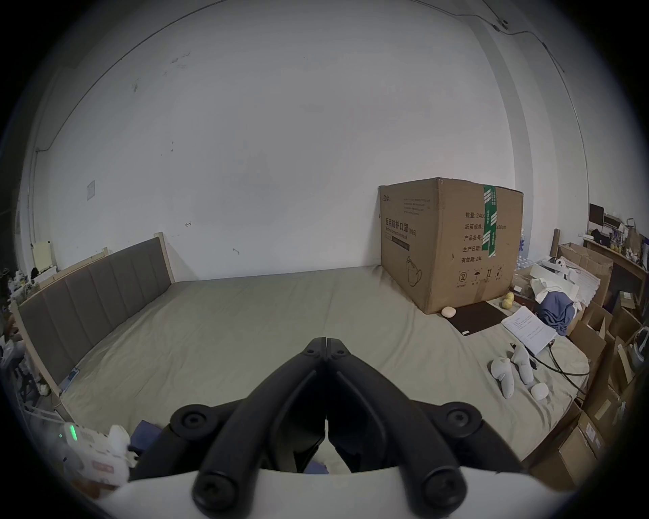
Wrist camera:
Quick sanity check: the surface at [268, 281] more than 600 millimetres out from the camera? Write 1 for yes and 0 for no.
1
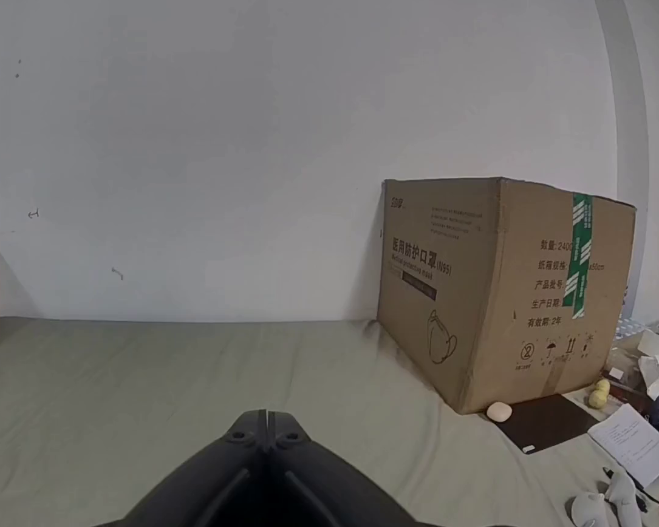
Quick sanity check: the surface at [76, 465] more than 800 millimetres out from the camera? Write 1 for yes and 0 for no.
0
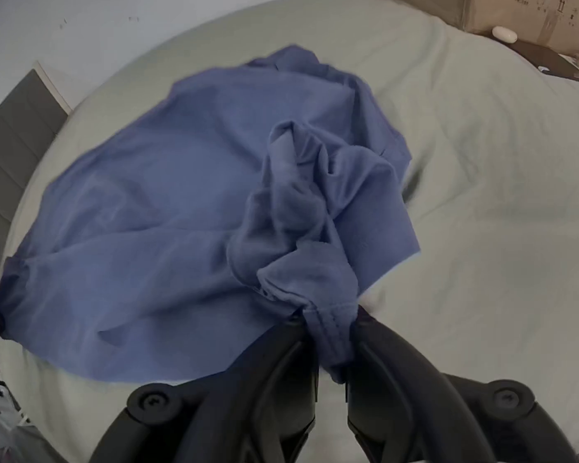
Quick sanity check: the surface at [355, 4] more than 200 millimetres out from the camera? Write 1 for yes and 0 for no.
1
